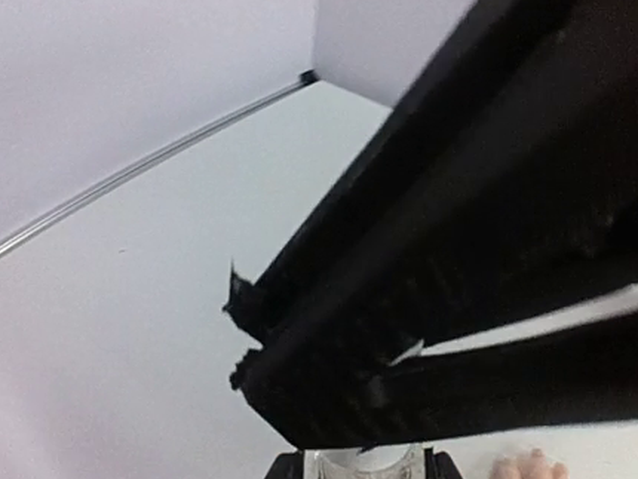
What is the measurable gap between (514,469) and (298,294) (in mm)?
350

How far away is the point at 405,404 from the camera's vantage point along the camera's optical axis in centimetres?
6.2

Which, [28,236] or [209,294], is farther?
[28,236]

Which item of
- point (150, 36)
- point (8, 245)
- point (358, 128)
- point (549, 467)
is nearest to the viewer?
point (549, 467)

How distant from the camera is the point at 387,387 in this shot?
6.3 centimetres

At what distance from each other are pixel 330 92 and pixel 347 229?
0.776m

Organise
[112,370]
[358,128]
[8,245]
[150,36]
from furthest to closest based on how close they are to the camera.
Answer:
[358,128] > [150,36] > [8,245] > [112,370]

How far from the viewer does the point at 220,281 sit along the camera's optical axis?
0.499 m

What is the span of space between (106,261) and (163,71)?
27.3cm

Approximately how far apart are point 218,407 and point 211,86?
482 mm

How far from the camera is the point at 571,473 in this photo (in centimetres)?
35.2

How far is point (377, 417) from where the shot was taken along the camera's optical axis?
0.064 metres

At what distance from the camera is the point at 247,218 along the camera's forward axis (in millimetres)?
571

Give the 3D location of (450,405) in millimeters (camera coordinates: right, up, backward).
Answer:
(17, -22, -61)

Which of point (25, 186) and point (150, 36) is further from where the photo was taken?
point (150, 36)

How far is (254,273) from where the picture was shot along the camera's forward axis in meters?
0.509

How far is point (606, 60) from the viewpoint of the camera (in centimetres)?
3.8

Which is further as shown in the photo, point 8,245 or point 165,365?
point 8,245

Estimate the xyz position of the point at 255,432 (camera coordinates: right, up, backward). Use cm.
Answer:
(-5.2, -15.3, -38.2)

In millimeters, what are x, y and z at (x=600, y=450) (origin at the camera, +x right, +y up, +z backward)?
(239, -187, -365)

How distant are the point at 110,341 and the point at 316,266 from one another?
0.416 metres

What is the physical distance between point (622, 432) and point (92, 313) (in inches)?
19.98

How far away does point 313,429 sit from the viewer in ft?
0.220
